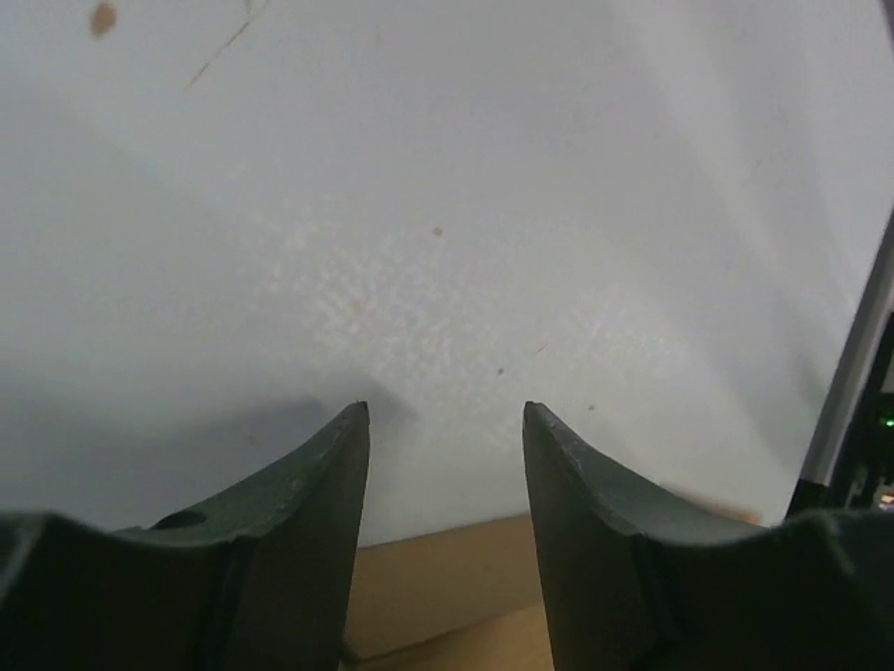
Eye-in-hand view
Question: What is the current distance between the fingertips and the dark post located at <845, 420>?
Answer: 14.8 inches

